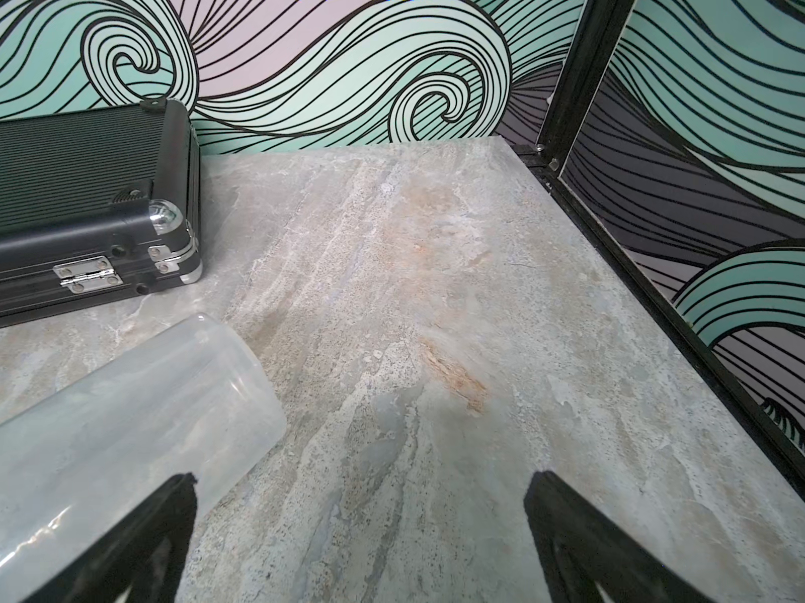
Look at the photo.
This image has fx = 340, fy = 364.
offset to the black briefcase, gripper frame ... 21.1 centimeters to the left / 3.3 centimeters up / 15.1 centimeters forward
